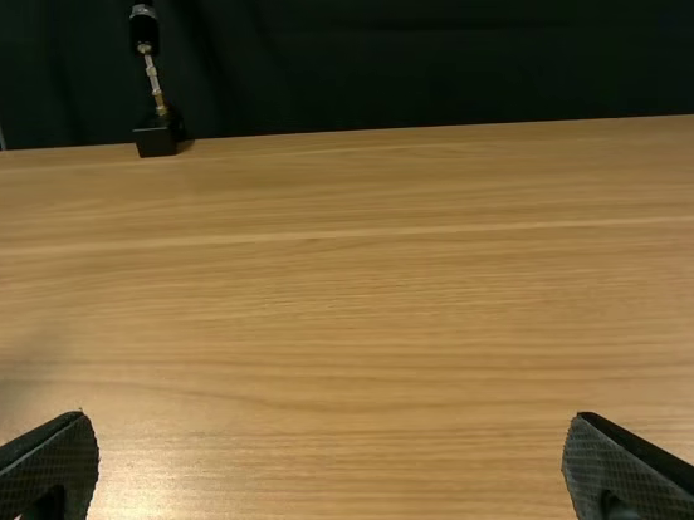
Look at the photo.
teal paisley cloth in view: no
